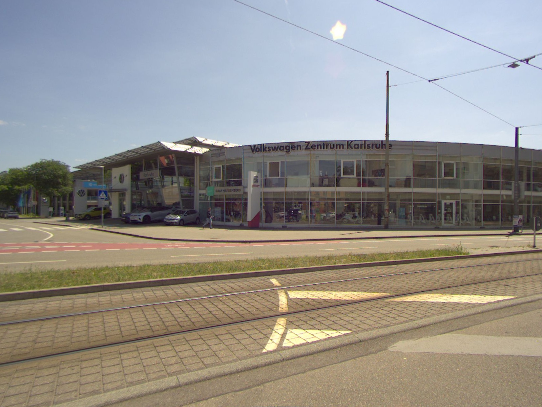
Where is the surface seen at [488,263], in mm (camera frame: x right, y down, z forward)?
(5837, 1551, 8770)

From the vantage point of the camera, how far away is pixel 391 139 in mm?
28111

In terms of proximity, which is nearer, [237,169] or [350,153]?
[350,153]

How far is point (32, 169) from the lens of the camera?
6496 cm

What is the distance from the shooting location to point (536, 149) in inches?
1233

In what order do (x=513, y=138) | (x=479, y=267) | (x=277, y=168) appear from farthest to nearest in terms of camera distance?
(x=277, y=168) > (x=513, y=138) > (x=479, y=267)

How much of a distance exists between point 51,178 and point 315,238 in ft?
215

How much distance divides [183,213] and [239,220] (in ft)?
17.9

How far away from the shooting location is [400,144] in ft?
92.2

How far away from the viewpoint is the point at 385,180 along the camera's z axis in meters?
26.9

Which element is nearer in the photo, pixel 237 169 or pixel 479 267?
pixel 479 267

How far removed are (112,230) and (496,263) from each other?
78.0 ft

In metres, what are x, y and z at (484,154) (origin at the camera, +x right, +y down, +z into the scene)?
(18.94, -4.20, 29.06)

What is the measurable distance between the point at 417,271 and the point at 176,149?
29.6 m

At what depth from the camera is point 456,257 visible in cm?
1006

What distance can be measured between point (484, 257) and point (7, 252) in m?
15.3

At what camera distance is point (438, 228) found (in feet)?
81.4

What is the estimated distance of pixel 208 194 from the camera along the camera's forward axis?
34.1 meters

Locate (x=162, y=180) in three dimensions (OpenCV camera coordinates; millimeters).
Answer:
(-12126, -2475, 37810)

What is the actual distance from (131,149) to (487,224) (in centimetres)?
3509

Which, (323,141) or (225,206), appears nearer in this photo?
(323,141)

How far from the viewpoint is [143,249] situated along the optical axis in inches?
503

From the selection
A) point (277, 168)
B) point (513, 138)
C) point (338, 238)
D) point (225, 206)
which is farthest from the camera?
point (225, 206)
